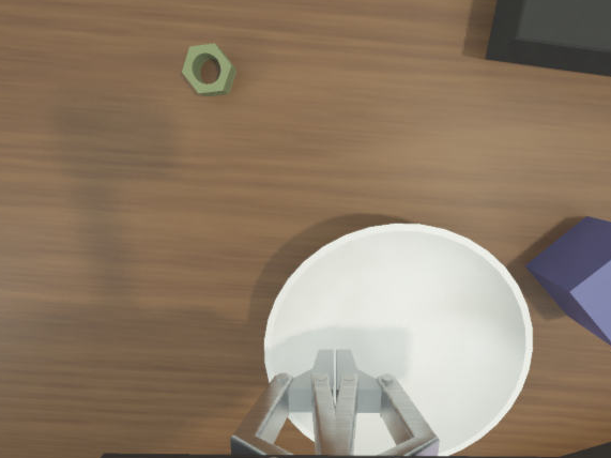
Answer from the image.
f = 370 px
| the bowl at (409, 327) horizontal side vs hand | Right |
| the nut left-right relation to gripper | Left |
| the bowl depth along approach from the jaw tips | 1 inch |
